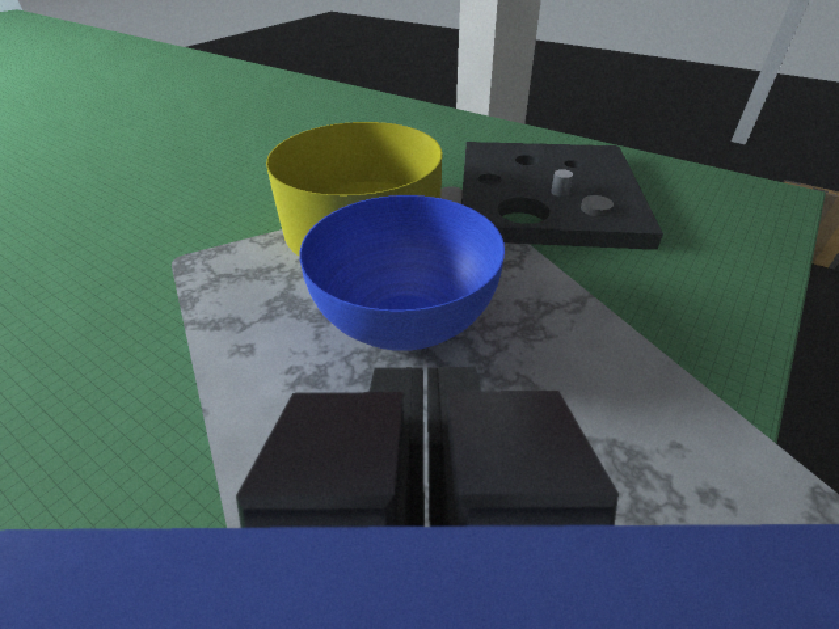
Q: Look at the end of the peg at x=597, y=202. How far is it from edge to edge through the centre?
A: About 28 millimeters.
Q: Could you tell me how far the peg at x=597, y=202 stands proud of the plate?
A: About 7 millimeters.
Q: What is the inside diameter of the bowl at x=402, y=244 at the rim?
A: About 132 millimeters.
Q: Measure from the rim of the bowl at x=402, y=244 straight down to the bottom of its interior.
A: About 66 millimeters.
